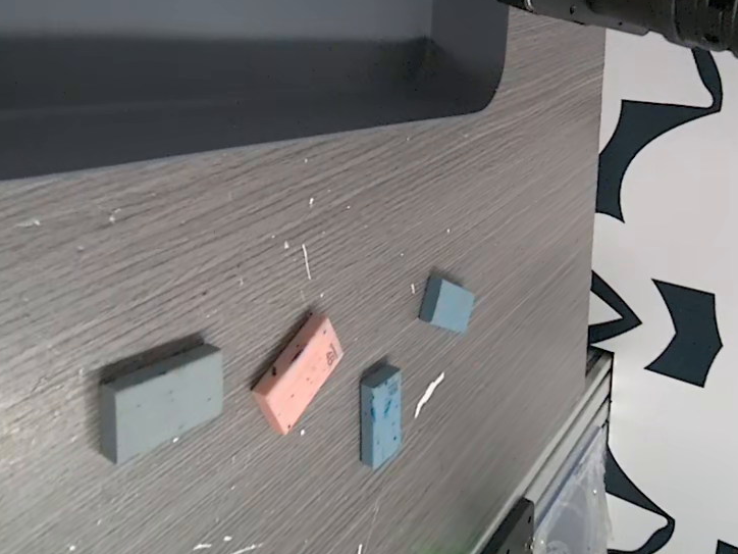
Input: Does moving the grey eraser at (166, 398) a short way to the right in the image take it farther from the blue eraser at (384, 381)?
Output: No
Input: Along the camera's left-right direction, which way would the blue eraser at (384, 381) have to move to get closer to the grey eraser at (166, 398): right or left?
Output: Left
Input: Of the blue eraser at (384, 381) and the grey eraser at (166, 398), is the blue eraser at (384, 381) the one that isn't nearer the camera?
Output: Yes
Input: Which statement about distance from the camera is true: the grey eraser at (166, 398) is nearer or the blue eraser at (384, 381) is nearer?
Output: The grey eraser is nearer
